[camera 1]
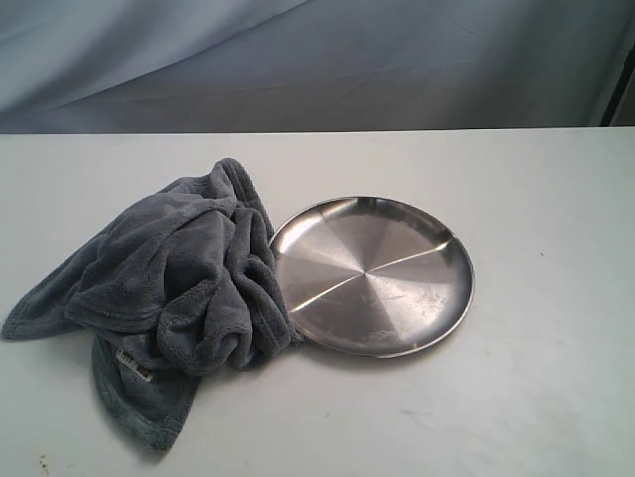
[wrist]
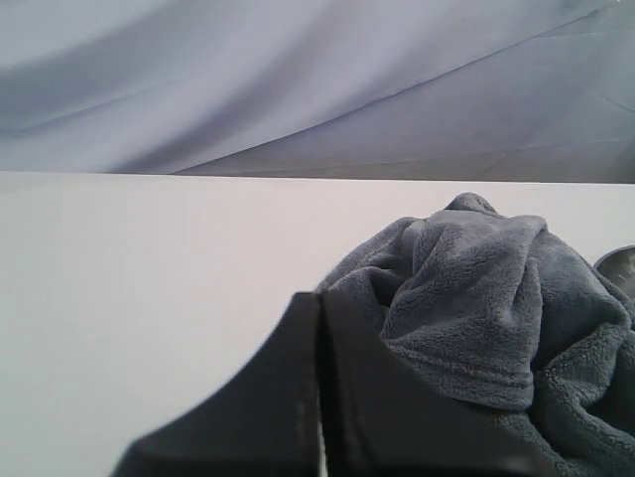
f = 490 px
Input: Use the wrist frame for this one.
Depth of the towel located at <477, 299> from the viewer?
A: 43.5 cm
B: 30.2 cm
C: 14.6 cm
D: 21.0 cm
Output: B: 30.2 cm
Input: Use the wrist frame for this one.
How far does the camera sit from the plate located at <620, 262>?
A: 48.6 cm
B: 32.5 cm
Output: A: 48.6 cm
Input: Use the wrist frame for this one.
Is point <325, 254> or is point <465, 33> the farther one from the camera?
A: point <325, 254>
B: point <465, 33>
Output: B: point <465, 33>
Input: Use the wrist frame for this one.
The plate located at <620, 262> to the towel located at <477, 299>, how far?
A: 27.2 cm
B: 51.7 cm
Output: A: 27.2 cm
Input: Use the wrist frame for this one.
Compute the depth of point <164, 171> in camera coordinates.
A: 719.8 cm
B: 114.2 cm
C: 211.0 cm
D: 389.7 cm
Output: B: 114.2 cm
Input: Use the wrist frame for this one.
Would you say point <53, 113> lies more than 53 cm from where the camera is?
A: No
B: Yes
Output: B: Yes
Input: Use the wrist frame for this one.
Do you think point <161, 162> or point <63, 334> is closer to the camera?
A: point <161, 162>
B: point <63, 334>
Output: B: point <63, 334>
